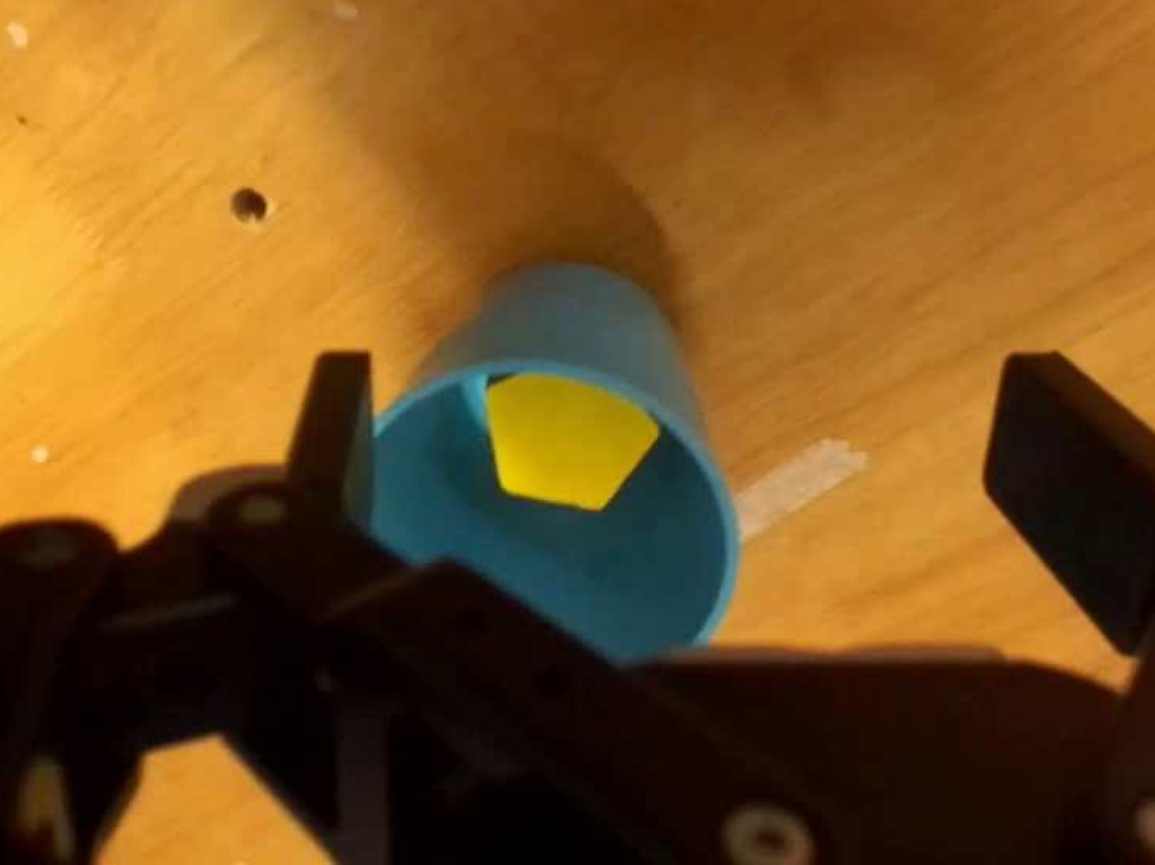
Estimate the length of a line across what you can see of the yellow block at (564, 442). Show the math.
Actual size ~ 3.7 cm
Edge pixels: (488, 427), (644, 458)
Apparent size = sqrt((644 - 488)**2 + (458 - 427)**2) = 159 px
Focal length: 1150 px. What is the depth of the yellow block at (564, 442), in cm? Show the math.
Depth = focal length * actual size / apparent size = 1150 * 3.7 / 159 = 26.8 cm
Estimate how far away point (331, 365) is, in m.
0.15
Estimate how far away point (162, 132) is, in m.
0.28
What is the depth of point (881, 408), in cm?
27.9
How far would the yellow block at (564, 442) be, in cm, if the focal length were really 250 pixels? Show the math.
Depth = focal length * actual size / apparent size = 250 * 3.7 / 159 = 5.8 cm
